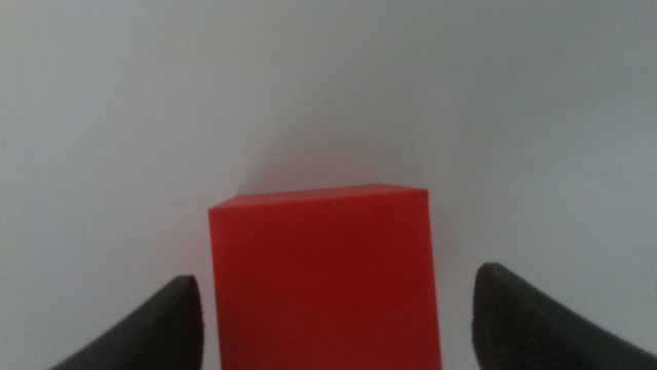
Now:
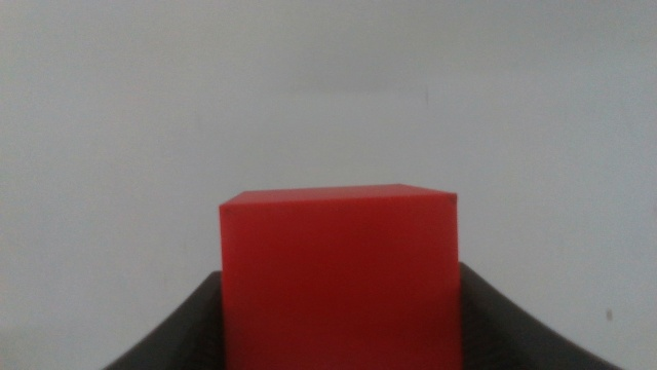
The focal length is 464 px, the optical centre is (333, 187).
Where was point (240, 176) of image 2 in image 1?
out of view
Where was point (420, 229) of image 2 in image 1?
moved
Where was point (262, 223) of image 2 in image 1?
moved
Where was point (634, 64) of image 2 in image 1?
out of view
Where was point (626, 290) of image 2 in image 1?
out of view
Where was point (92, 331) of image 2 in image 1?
out of view
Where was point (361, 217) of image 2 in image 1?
moved
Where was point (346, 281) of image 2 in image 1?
moved
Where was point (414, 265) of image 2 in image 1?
moved
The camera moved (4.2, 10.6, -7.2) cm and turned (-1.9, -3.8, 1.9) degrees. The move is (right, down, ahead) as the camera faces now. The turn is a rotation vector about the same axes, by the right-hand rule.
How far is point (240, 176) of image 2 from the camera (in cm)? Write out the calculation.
In image 1: out of view, so can't triangulate
Depth ≈ 24.0 cm
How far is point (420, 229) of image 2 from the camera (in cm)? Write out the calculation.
In image 1: it moved, so can't triangulate
Depth ≈ 10.4 cm
